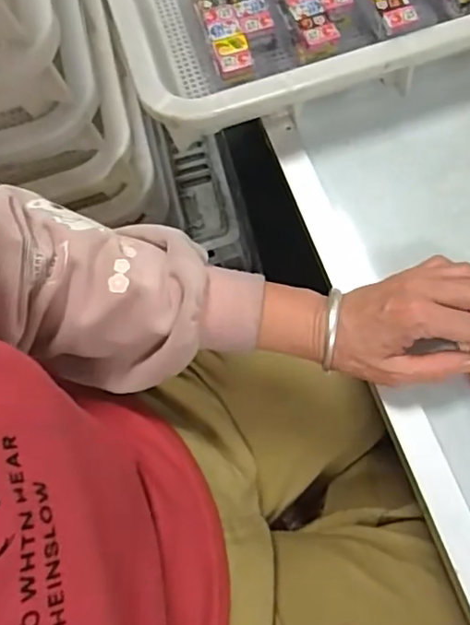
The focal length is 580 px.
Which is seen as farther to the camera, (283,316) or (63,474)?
(283,316)

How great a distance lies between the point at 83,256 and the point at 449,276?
0.766 feet

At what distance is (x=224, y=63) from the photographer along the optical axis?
43.6 centimetres

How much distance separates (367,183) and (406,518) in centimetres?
28.6

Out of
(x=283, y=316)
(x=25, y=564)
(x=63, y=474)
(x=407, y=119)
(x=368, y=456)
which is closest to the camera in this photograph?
(x=25, y=564)

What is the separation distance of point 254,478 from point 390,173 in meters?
0.271

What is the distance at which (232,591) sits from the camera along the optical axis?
0.405 m

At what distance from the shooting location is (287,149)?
483 mm

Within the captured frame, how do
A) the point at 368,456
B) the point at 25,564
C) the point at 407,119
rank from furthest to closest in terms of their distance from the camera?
the point at 368,456, the point at 407,119, the point at 25,564

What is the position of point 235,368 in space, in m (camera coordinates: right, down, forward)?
(0.006, 0.044, 0.501)

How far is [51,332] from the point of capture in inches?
14.60

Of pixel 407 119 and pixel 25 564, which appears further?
pixel 407 119

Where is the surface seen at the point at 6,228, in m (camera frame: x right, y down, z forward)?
(-0.116, -0.048, 0.328)

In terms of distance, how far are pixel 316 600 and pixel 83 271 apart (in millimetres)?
281

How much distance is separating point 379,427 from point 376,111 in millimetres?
303

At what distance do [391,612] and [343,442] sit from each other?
158 mm

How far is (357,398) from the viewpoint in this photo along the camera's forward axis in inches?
21.87

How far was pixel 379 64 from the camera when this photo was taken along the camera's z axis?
418 millimetres

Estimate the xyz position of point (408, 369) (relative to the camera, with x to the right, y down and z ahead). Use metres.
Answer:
(0.115, 0.036, 0.367)

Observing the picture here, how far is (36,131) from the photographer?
437 millimetres

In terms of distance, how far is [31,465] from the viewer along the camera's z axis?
264 mm

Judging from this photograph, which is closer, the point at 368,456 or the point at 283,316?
the point at 283,316

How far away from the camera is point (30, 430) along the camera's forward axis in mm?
272
